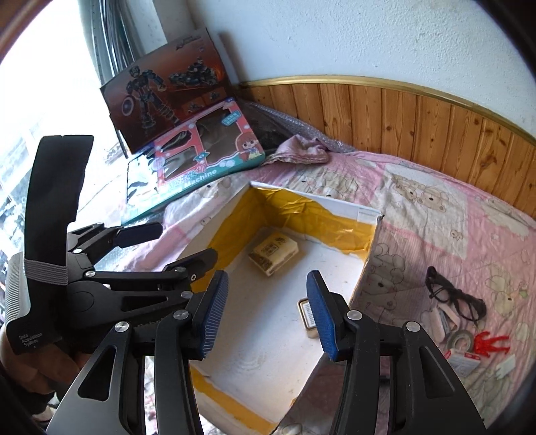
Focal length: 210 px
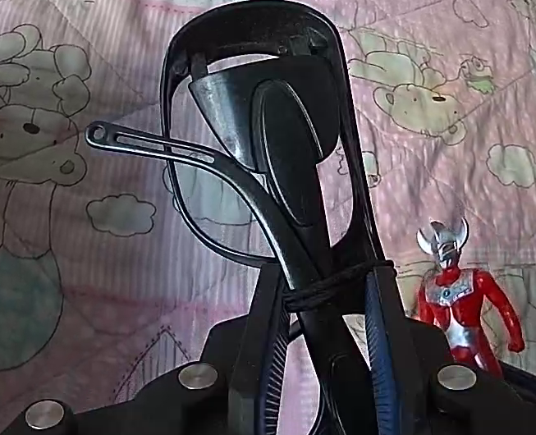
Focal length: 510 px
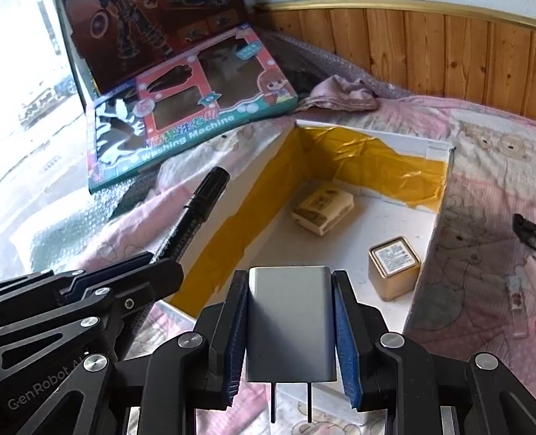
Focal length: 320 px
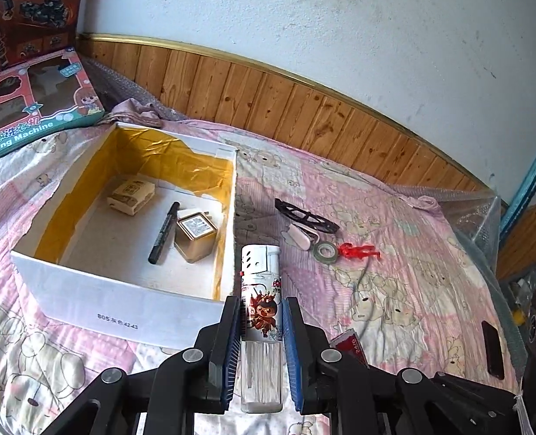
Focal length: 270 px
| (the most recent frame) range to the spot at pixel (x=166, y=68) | 64.5cm |
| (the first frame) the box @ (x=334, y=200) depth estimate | 27.5cm |
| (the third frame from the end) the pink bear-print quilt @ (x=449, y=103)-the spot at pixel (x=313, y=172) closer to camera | the spot at pixel (x=313, y=172) |
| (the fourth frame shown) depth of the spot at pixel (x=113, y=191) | 40.0cm |
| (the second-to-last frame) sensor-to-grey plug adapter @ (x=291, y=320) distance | 10.3cm |
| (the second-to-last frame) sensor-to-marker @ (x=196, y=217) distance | 18.0cm |
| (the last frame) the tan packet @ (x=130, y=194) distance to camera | 40.8cm |
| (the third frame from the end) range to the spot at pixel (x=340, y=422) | 10.5cm |
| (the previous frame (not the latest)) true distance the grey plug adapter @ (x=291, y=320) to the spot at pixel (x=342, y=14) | 72.7cm |
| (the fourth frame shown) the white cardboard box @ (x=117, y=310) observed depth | 21.9cm |
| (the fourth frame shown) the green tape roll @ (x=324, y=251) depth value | 51.3cm |
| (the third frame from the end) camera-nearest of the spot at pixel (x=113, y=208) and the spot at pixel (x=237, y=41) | the spot at pixel (x=237, y=41) |
